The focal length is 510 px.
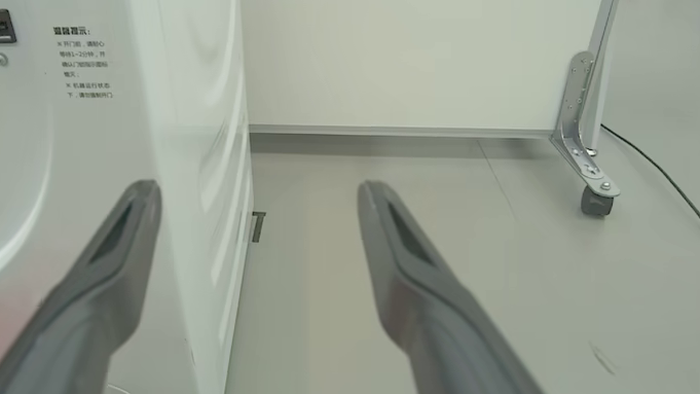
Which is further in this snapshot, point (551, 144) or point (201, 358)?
point (551, 144)

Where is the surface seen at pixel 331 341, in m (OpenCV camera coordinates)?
(-0.025, 0.185, 0.661)

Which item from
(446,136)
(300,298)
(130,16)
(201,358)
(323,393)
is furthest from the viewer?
(446,136)

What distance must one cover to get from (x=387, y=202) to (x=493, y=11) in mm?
851

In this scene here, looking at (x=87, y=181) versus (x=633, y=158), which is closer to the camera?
(x=87, y=181)

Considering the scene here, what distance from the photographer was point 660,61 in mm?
1589

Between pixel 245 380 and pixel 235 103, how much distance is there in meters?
0.351

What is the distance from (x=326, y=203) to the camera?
3.010 ft

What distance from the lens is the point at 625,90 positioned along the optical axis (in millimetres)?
1392

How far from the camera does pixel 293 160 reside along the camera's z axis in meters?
1.029

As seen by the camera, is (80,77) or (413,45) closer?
(80,77)

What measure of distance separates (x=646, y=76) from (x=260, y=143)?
1052 millimetres

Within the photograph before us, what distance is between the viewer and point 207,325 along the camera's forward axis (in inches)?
18.21

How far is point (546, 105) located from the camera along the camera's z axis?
3.230 ft

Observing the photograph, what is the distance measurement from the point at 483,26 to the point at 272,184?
0.450 metres

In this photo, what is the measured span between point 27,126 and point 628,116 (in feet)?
4.215

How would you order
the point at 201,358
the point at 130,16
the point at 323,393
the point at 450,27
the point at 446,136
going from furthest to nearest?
the point at 446,136 > the point at 450,27 > the point at 323,393 > the point at 201,358 > the point at 130,16

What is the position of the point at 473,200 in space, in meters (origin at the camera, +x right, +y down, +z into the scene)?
(0.211, 0.004, 0.955)

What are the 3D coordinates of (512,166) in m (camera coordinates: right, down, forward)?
(0.306, -0.061, 1.061)

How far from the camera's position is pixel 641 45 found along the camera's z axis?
1.700 m

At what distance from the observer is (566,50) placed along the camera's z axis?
925mm

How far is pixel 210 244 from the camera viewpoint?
0.475 meters

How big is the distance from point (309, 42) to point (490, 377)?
86.4 cm
